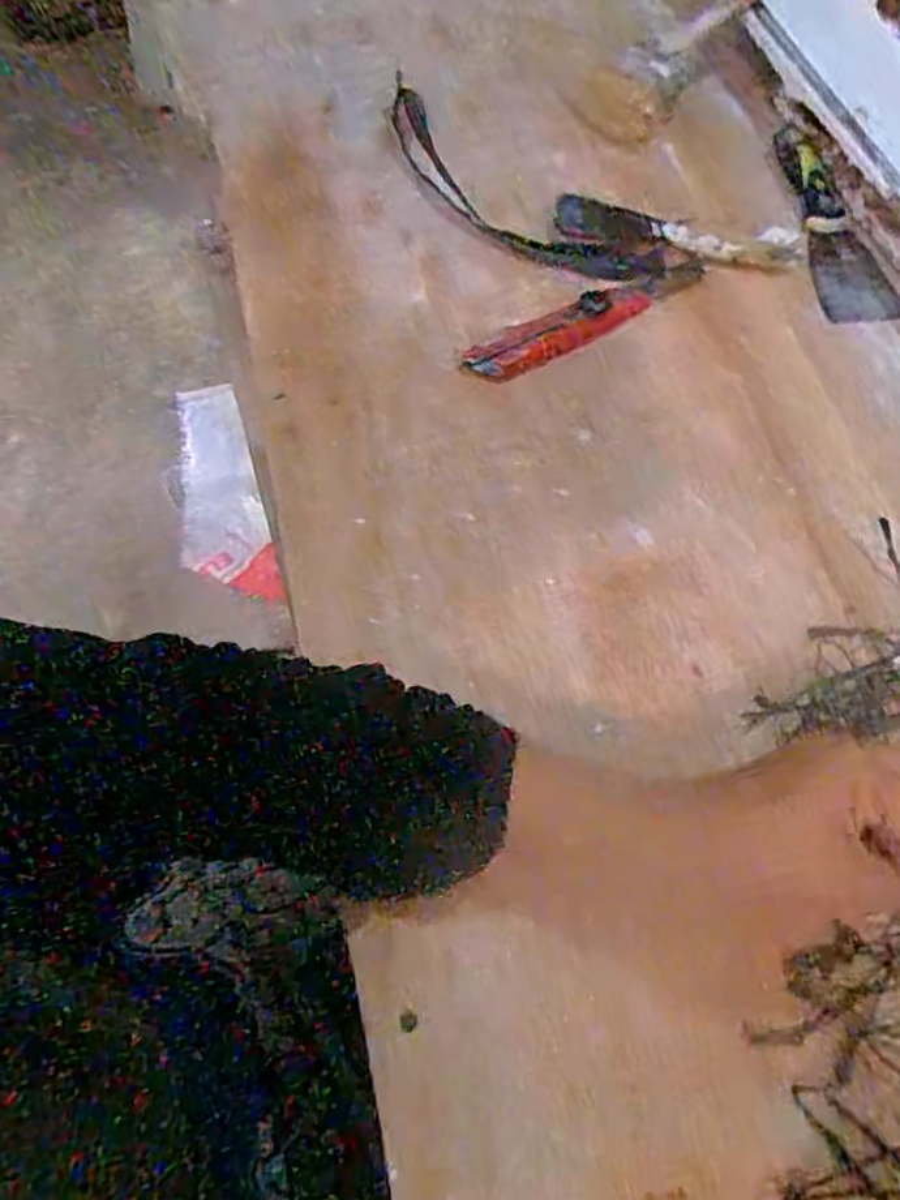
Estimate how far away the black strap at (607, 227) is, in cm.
58.2
